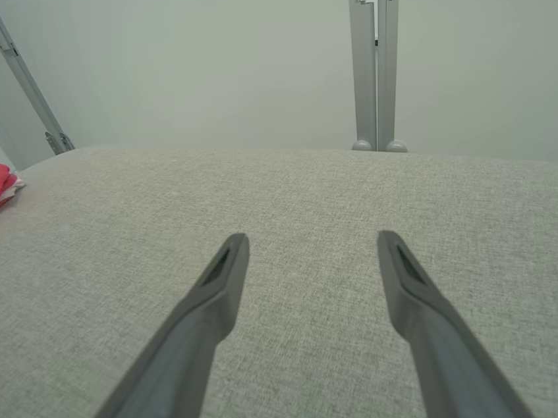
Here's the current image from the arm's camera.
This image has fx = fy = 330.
Prompt: Report the depth value at the spot at (180, 53). (in millimeters) No need to be exact. Number only.
Response: 711

Prompt: What's the camera depth reading for the spot at (55, 202) in millimeters? No need to be exact. Number only.
Response: 334

Prompt: What depth would a depth sensor at the camera report for the spot at (141, 382) in millimeters? No need to be exact. Number only.
Response: 62

Prompt: Is the spot at (98, 296) further away from the camera than the spot at (453, 410)?
Response: yes

Prompt: Looking at this photo, is the spot at (16, 377) farther from the camera than the spot at (504, 176)?
Response: no

Prompt: Report the point-to-point distance between the spot at (453, 410) and the spot at (98, 296). (in millimeters) No need to be exact. Number only.
Response: 204

Prompt: How far apart, point to point, are the spot at (16, 377) and the spot at (504, 176) in millimeters? No need to be exact. Number only.
Response: 333

Prompt: How far do you reckon the spot at (55, 202) is from the spot at (141, 382) in millimeters? No need to be exact. Number only.
Response: 336

